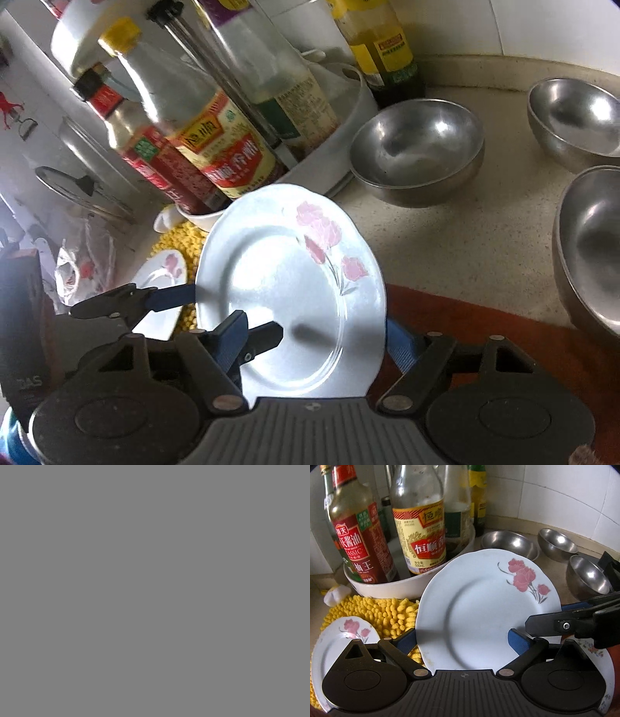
d(the yellow mat at column 383, row 612, the white tray at column 388, row 589): 1.5 inches
dist the point at column 580, row 538 to the tiled wall at column 552, row 500: 7.3 inches
depth of the yellow mat at column 383, row 612: 7.8 inches
the white tray at column 388, row 589 depth estimate: 7.5 inches
the smaller flowered plate at column 347, row 635 camera depth: 6.6 inches
